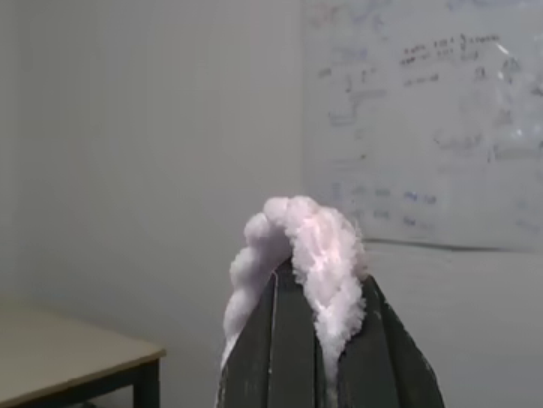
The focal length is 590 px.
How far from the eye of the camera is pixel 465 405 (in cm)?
126.5

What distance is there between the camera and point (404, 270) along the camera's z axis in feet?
4.379

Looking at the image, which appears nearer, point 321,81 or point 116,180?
point 321,81

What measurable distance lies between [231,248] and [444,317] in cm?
59.9

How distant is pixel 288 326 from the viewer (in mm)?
99

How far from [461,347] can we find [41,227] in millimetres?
1517

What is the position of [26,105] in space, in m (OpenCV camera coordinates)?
(-0.904, -0.361, 2.146)

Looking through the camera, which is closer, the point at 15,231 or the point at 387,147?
the point at 387,147

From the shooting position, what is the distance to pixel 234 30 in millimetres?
1595

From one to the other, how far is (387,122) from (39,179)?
4.399 feet

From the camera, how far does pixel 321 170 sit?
1451 millimetres

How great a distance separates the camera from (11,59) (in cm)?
219.9

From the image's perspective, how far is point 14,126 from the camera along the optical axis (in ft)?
7.198

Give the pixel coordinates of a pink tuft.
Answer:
(302, 246)

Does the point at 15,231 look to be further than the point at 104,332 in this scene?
Yes

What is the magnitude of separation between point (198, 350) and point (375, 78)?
903 mm

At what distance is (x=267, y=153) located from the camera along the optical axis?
5.047 feet

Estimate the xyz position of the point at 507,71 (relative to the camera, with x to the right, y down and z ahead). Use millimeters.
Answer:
(475, -267, 1205)
